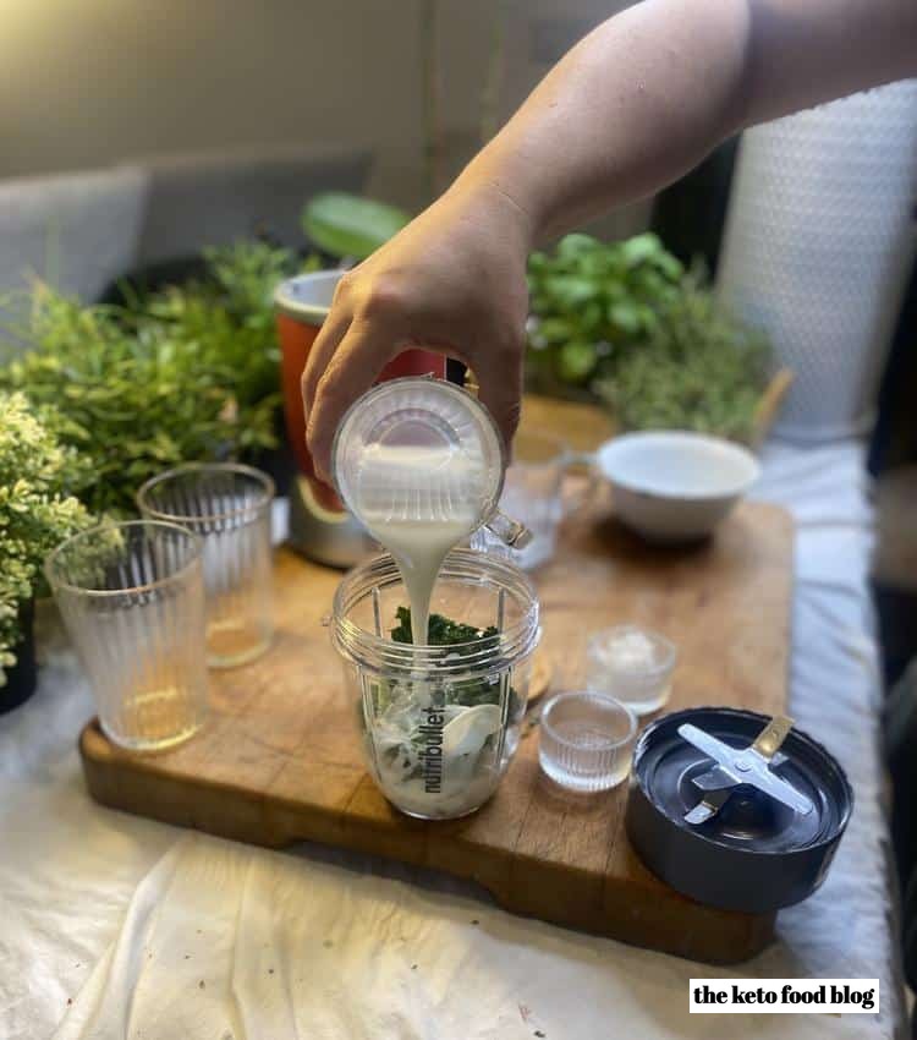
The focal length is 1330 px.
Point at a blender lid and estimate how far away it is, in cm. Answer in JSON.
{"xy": [743, 781], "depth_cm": 59.3}
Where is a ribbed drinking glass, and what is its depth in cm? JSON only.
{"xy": [136, 628], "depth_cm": 66.0}
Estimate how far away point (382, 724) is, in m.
0.612
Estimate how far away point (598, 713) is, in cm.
68.2
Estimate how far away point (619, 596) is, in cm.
80.0
